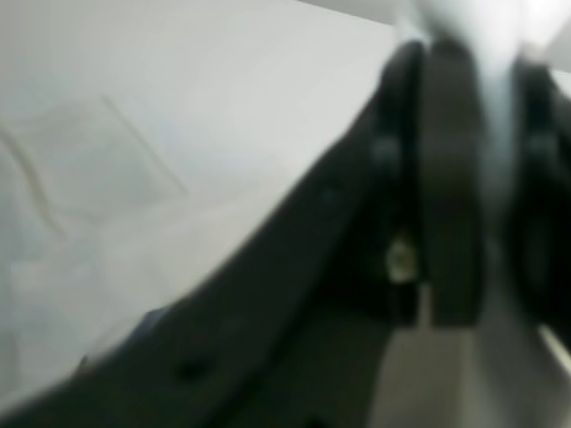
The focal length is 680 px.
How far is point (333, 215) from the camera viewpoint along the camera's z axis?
0.082 metres

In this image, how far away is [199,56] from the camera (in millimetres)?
570

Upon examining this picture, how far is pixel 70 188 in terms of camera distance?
477 millimetres

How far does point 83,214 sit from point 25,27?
22.7 cm

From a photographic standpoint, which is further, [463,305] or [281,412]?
[463,305]

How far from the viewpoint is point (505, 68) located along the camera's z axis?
102mm

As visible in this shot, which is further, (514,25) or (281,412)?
(514,25)

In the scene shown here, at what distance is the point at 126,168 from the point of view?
0.486 meters

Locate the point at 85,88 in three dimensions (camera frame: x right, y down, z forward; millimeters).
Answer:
(-139, -94, 549)

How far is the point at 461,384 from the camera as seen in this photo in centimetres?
10.8

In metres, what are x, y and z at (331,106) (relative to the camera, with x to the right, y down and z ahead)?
(0.034, -0.080, 0.516)

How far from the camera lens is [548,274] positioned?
0.321ft

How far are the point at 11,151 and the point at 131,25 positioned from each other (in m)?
0.157

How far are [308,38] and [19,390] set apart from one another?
13.10 inches

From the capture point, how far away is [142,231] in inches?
17.58

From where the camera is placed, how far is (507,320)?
105 mm

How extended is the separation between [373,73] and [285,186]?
14.2 cm

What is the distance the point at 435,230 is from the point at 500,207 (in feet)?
0.054

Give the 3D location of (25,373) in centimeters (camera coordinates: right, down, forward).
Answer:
(-11.8, 7.4, 38.9)

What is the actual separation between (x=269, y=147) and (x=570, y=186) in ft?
1.350
